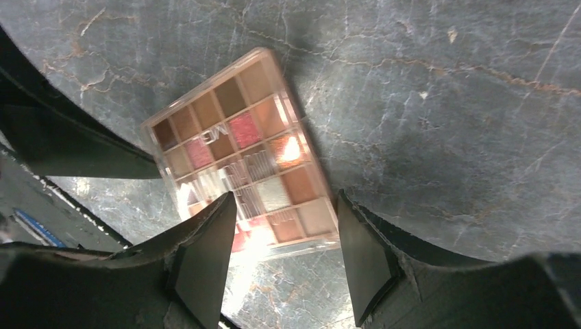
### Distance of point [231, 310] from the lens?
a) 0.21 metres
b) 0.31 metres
a)

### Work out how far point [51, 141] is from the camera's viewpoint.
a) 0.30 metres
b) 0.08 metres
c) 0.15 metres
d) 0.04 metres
c)

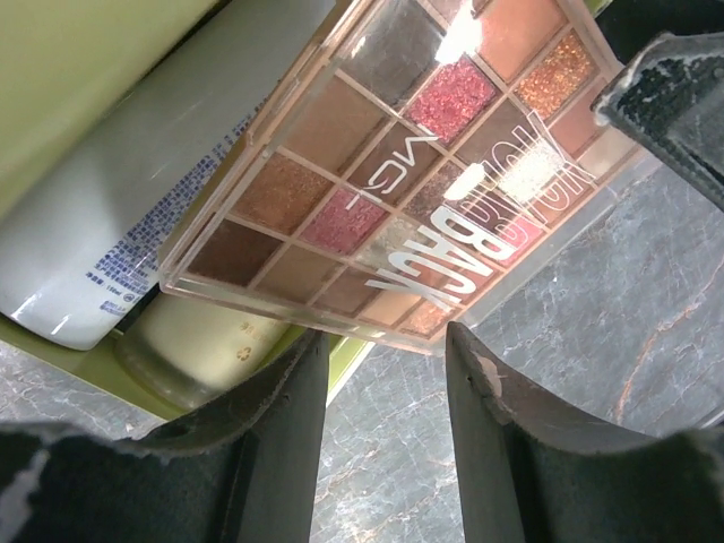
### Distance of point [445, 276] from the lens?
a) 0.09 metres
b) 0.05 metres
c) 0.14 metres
c)

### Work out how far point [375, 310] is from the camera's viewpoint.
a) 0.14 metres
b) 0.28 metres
a)

